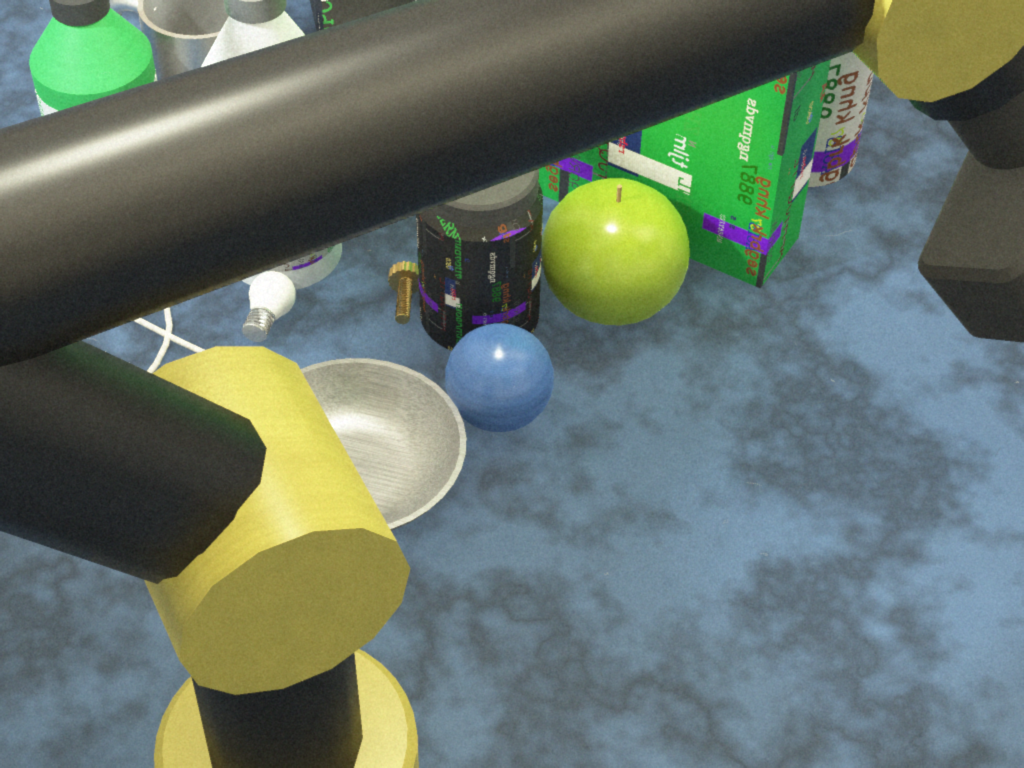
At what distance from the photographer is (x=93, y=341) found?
3.092 ft

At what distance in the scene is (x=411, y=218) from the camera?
100.9 cm

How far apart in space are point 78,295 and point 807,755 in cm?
42.5

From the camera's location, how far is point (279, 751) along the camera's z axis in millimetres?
691

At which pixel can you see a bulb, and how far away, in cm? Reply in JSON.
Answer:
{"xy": [267, 304], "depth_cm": 93.5}

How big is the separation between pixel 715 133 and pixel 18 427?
1.632 ft

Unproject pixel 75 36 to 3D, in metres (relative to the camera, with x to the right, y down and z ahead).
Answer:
(-0.225, -0.179, 0.916)

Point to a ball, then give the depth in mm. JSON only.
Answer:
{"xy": [499, 377], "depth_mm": 864}

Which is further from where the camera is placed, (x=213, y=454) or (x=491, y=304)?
(x=491, y=304)

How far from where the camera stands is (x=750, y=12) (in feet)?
1.98

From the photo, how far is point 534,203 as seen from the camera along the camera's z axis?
0.88 metres

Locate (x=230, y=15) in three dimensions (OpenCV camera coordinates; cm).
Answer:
(-13.6, -17.8, 85.9)

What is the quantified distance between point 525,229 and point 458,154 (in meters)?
0.32

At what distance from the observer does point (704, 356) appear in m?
0.94

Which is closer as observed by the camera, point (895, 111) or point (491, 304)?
point (491, 304)

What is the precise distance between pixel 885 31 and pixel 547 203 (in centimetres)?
39.6

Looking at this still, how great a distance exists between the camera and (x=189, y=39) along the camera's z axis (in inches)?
37.85

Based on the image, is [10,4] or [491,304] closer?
[491,304]

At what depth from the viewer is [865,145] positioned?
1055 millimetres
